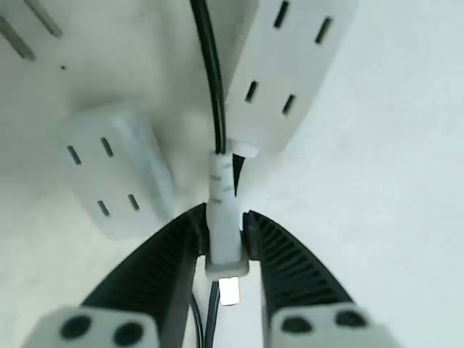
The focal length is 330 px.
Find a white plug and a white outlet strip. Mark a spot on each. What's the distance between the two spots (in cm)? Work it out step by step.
White plug: pixel (117, 172), depth: about 11.3 cm
White outlet strip: pixel (292, 38), depth: about 9.2 cm
Difference across the image: about 6.8 cm
Depth difference = 11.3 - 9.2 = 2.1 cm
Total distance = sqrt(difference across the image^2 + depth difference^2) = sqrt(6.8^2 + 2.1^2) = 7.1 cm
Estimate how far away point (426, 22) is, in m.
0.110
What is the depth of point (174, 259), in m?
0.099
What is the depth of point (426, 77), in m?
0.117
